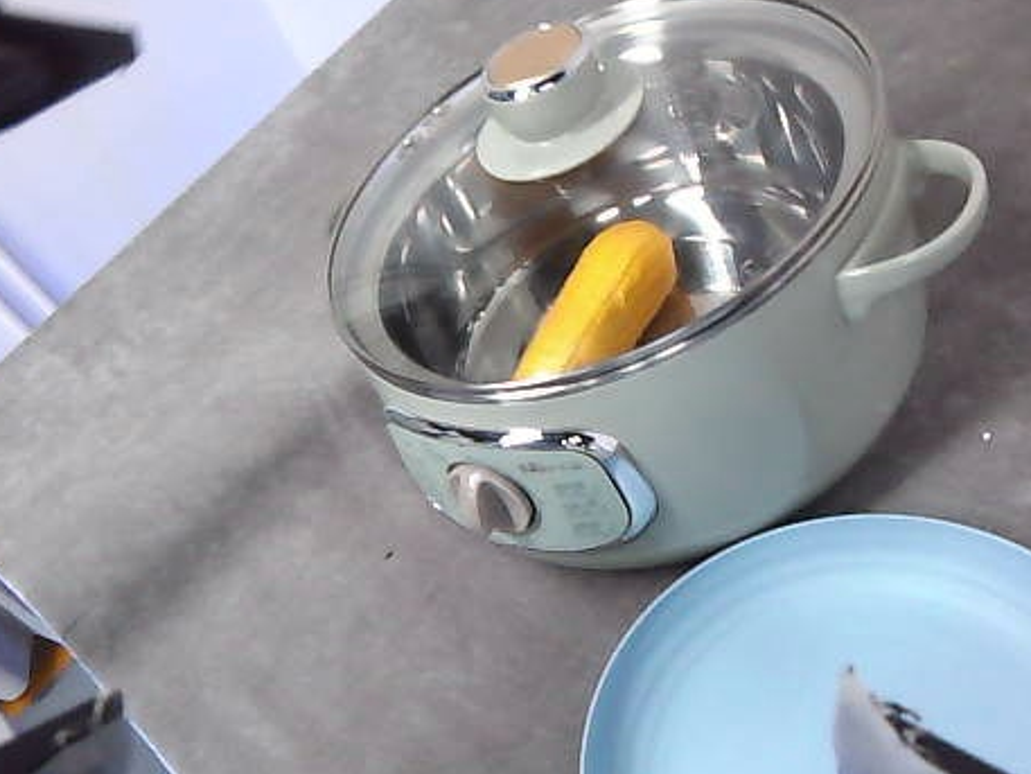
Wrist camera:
Q1. Tell me if the steamer is wider than 31 cm.
A1. Nope

Q2. I want to know how far the steamer is from the camera. [centimetres]
A2. 37.7 cm

Q3. From the camera, how far is the corn (centimetres)?
A3. 45.8 cm

